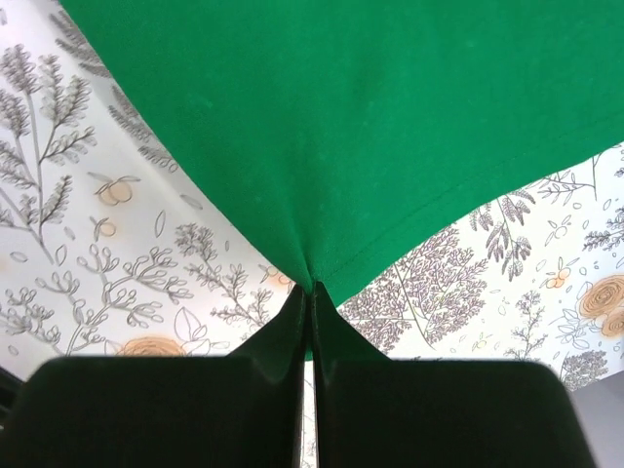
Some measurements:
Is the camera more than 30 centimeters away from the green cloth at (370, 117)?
Nope

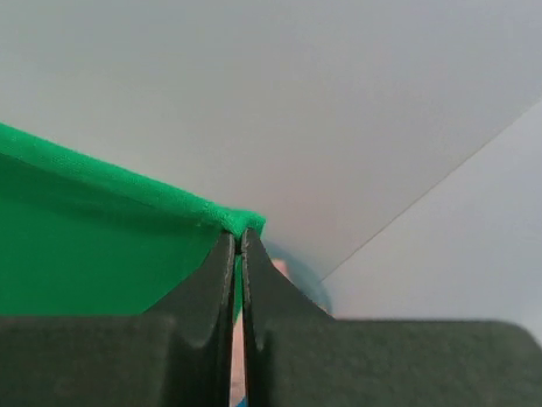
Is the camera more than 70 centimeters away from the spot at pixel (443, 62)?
Nope

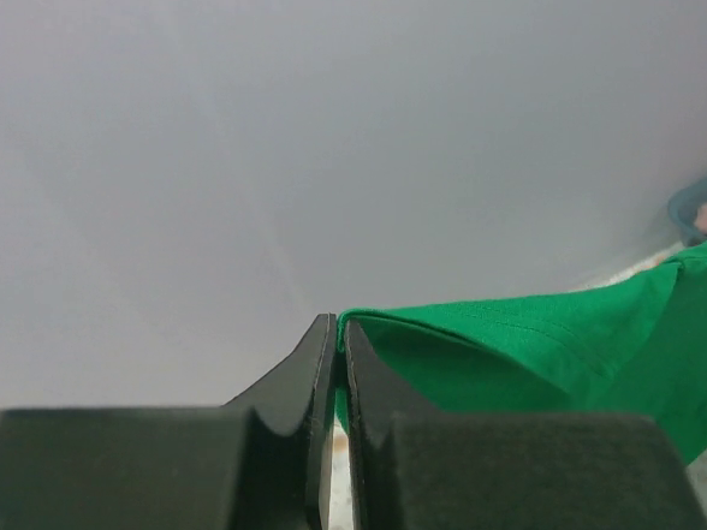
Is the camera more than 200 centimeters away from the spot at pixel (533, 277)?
Nope

